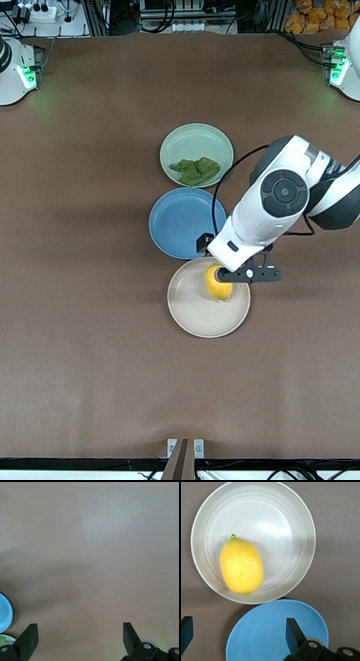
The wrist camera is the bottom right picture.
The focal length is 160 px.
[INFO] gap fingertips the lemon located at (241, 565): 8 cm
